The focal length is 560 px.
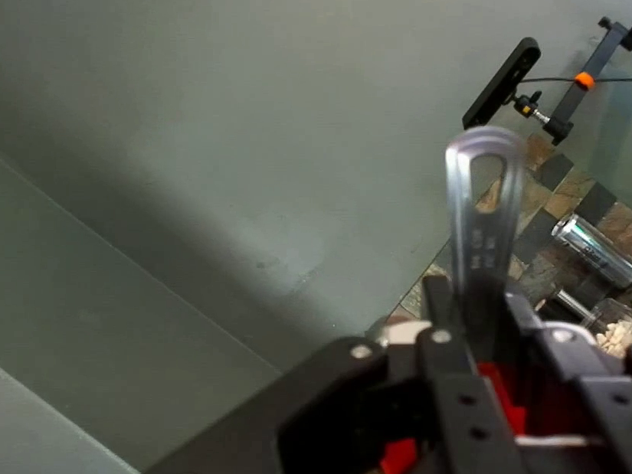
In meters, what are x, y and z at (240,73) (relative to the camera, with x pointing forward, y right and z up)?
(1.022, -0.132, 0.291)

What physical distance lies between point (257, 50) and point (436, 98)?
1.074ft

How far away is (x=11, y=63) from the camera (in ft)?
3.503

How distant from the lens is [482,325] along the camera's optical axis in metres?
0.159

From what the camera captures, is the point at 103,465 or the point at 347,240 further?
the point at 347,240

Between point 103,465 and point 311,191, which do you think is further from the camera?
point 311,191

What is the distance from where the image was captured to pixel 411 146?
1.001 meters

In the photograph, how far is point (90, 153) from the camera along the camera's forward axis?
3.493ft

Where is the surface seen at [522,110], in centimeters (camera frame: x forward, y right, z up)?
(88.9, 33.4, 20.4)

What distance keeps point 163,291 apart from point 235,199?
20.9 cm

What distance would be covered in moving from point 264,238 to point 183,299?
187mm

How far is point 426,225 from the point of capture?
1016mm

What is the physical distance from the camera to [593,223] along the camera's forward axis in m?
0.986

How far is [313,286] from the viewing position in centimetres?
103.9

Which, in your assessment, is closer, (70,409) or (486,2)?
(70,409)

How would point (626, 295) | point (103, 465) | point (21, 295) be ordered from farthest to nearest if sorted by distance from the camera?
point (626, 295)
point (21, 295)
point (103, 465)

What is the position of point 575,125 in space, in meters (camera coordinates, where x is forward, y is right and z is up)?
(0.967, 0.460, 0.199)

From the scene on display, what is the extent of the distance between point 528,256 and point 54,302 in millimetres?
764

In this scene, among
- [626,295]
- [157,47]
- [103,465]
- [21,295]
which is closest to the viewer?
[103,465]

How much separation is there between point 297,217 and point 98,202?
36.5 cm

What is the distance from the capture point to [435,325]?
13.0cm

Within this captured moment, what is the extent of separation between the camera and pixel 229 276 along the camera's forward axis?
1051mm

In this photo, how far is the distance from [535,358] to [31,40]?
115.5cm
